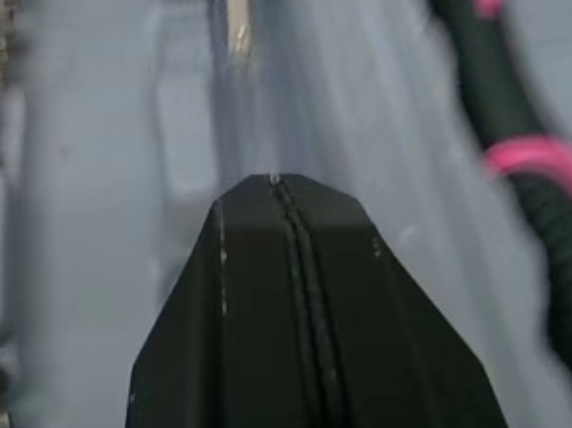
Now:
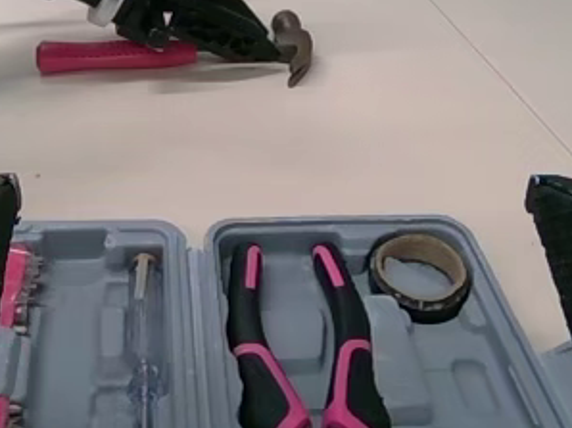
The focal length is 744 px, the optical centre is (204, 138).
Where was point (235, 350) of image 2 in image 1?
[496, 158]
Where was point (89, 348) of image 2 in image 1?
[141, 177]
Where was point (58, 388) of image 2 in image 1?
[80, 286]
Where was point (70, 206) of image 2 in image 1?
out of view
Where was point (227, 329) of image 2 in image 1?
[465, 107]
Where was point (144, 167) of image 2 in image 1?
out of view
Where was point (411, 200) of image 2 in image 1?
out of view
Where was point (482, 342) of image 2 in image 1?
out of view
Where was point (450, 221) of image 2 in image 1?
out of view
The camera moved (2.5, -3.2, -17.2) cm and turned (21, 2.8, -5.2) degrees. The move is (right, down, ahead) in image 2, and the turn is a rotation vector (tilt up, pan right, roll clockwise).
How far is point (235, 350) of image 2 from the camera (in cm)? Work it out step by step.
Same point in image 1: (496, 158)
Lens distortion: small
With the camera's turn undone = (496, 158) rotated by (-21, -2.8, 5.2) degrees = (462, 471)
Shift in x = 462 - 235 = 227 px
Pixels from centre = 462 - 204 = 258 px
Depth = (focal length · move right - pixels from centre · move ahead) / shift = (744 · 2.5 - 258 · (-17.2)) / 227 = (1860 - (-4437.6)) / 227 = 6297.6 / 227 = 27.7 cm
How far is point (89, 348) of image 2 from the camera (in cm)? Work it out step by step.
Same point in image 1: (141, 177)
Lens distortion: small
With the camera's turn undone = (141, 177) rotated by (-21, -2.8, 5.2) degrees = (79, 461)
Shift in y = 461 - 348 = 113 px
Pixels from centre = 461 - 138 = 323 px
Depth = (focal length · move down - pixels from centre · move ahead) / shift = (744 · (-3.2) - 323 · (-17.2)) / 113 = (-2380.8 - (-5555.6)) / 113 = 3174.8 / 113 = 28.1 cm
